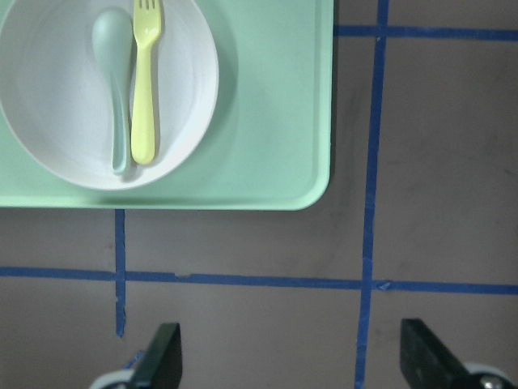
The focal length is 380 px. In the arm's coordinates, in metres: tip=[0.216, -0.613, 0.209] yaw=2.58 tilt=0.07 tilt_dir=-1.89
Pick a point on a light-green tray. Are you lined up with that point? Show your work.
Light-green tray: pixel (261, 157)
Where the gripper would land: (278, 246)
Error right in the image ≈ -0.015 m
Error up in the image ≈ 0.088 m
Image right, in the arm's axes = (cos(yaw), sin(yaw)) = (cos(2.58), sin(2.58)) = (-0.846, 0.533)
Image up, in the arm's axes = (-sin(yaw), cos(yaw)) = (-0.533, -0.846)
Move = error right · image right + error up · image up = -0.015 · (-0.846, 0.533) + 0.088 · (-0.533, -0.846) = (-0.034, -0.082) m
Target = tip + move = (0.216, -0.613) + (-0.034, -0.082) = (0.182, -0.695) m
Length of the move = √((-0.034)² + (-0.082)²) = 0.089 m
Lined up (within 0.02 m)? 0.089 ≥ 0.02, so no
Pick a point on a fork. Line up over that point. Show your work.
Fork: pixel (151, 22)
Where the gripper would land: (278, 246)
Error right in the image ≈ -0.110 m
Error up in the image ≈ 0.209 m
Image right, in the arm's axes = (cos(yaw), sin(yaw)) = (cos(2.58), sin(2.58)) = (-0.846, 0.533)
Image up, in the arm's axes = (-sin(yaw), cos(yaw)) = (-0.533, -0.846)
Move = error right · image right + error up · image up = -0.110 · (-0.846, 0.533) + 0.209 · (-0.533, -0.846) = (-0.018, -0.235) m
Target = tip + move = (0.216, -0.613) + (-0.018, -0.235) = (0.198, -0.848) m
Length of the move = √((-0.018)² + (-0.235)²) = 0.236 m
Lined up to begin with (within 0.02 m)? 0.236 ≥ 0.02, so no
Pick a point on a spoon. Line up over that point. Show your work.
Spoon: pixel (112, 32)
Where the gripper would land: (278, 246)
Error right in the image ≈ -0.145 m
Error up in the image ≈ 0.200 m
Image right, in the arm's axes = (cos(yaw), sin(yaw)) = (cos(2.58), sin(2.58)) = (-0.846, 0.533)
Image up, in the arm's axes = (-sin(yaw), cos(yaw)) = (-0.533, -0.846)
Move = error right · image right + error up · image up = -0.145 · (-0.846, 0.533) + 0.200 · (-0.533, -0.846) = (0.016, -0.246) m
Target = tip + move = (0.216, -0.613) + (0.016, -0.246) = (0.232, -0.859) m
Length of the move = √(0.016² + (-0.246)²) = 0.247 m
Lined up to begin with (within 0.02 m)? 0.247 ≥ 0.02, so no
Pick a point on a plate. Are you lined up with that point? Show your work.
Plate: pixel (54, 96)
Where the gripper would land: (278, 246)
Error right in the image ≈ -0.208 m
Error up in the image ≈ 0.149 m
Image right, in the arm's axes = (cos(yaw), sin(yaw)) = (cos(2.58), sin(2.58)) = (-0.846, 0.533)
Image up, in the arm's axes = (-sin(yaw), cos(yaw)) = (-0.533, -0.846)
Move = error right · image right + error up · image up = -0.208 · (-0.846, 0.533) + 0.149 · (-0.533, -0.846) = (0.097, -0.237) m
Target = tip + move = (0.216, -0.613) + (0.097, -0.237) = (0.313, -0.850) m
Length of the move = √(0.097² + (-0.237)²) = 0.256 m
Lined up (within 0.02 m)? 0.256 ≥ 0.02, so no
